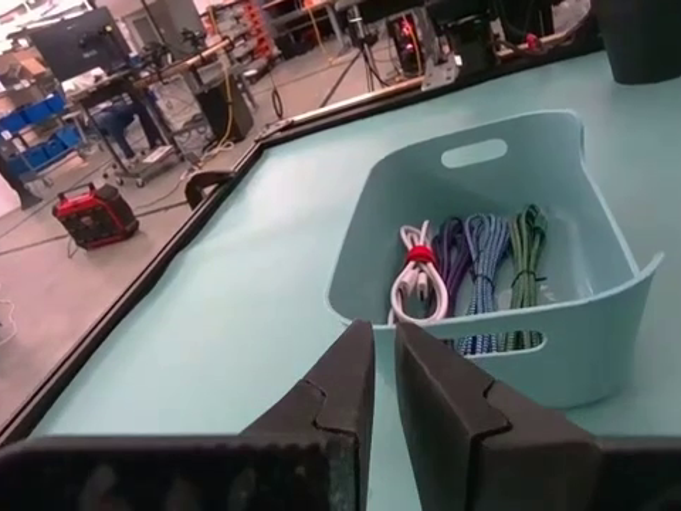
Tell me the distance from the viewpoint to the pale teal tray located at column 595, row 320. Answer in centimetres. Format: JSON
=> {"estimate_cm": 18.5}
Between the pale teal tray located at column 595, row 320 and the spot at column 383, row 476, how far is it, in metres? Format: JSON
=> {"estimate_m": 0.123}
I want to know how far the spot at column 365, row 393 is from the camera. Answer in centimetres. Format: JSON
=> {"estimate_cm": 7.0}
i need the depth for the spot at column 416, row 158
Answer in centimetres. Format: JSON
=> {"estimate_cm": 36.3}
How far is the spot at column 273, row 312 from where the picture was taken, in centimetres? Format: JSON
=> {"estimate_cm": 39.5}
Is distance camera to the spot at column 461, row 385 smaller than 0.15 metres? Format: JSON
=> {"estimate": true}
